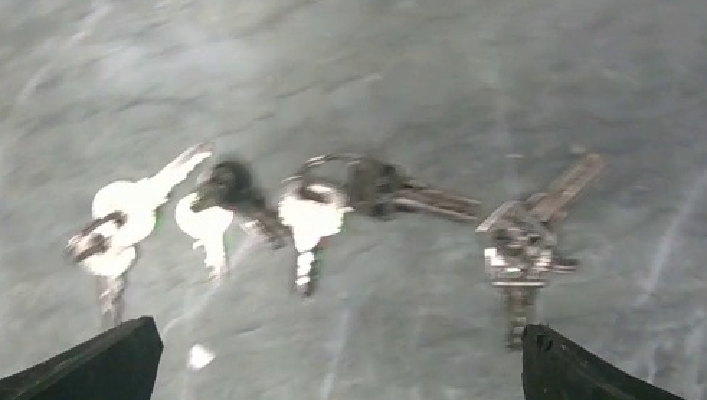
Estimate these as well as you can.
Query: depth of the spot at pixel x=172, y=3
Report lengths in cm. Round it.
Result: 18
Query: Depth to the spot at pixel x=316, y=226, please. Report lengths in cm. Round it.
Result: 20
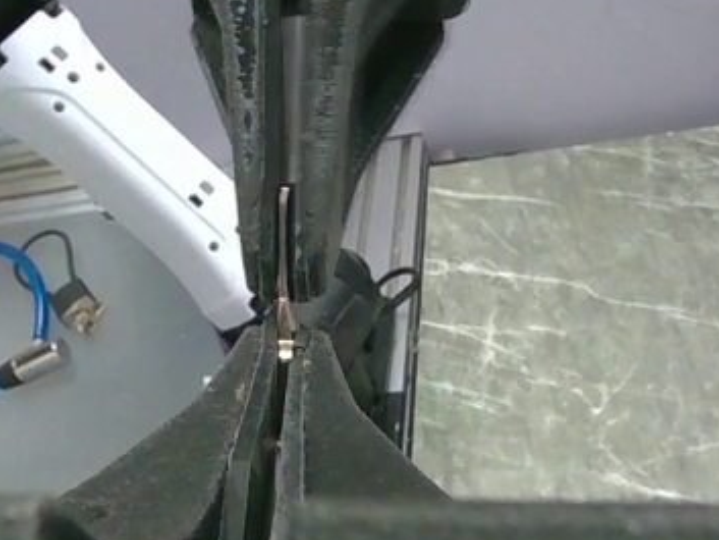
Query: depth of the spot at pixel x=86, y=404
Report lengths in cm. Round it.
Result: 68
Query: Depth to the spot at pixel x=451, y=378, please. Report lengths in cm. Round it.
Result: 62
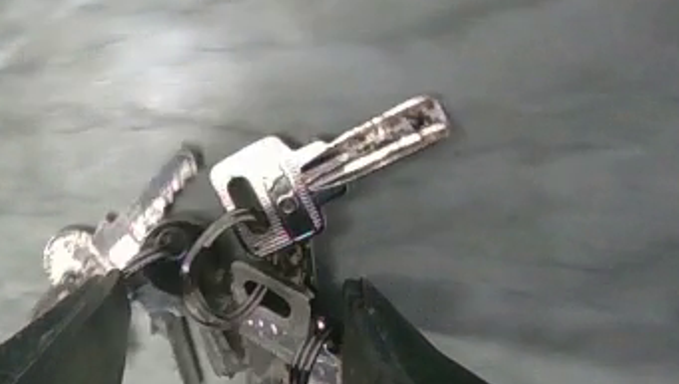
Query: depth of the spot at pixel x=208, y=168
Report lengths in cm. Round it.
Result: 15
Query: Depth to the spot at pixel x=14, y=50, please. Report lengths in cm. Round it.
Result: 14
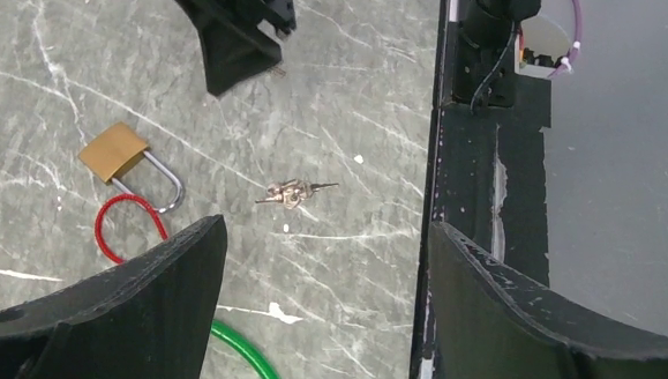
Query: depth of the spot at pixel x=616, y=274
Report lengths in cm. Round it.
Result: 48
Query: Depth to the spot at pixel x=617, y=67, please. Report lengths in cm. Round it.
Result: 58
